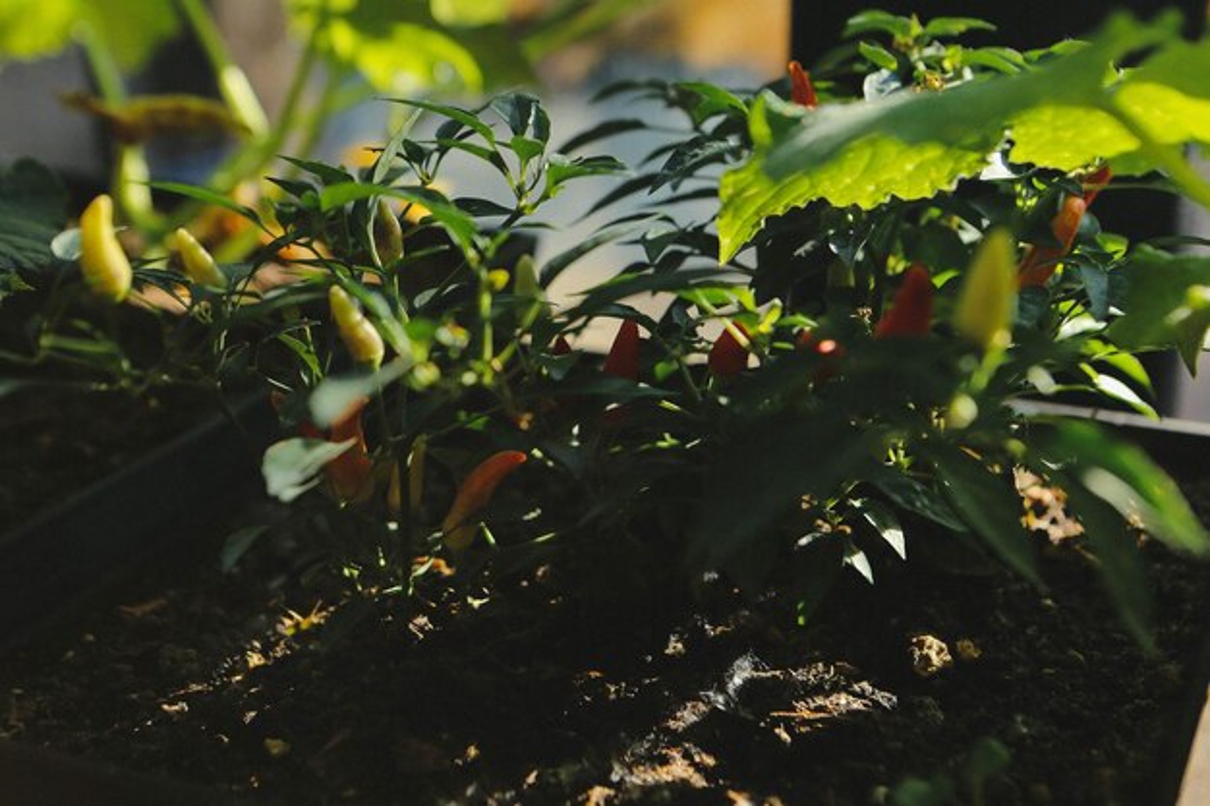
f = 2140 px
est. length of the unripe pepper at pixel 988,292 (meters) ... 0.037
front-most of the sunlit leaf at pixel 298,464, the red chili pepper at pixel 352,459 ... sunlit leaf
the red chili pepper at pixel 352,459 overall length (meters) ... 0.037
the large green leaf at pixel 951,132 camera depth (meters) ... 0.673
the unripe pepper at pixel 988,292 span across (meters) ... 0.017
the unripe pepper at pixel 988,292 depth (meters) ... 0.665
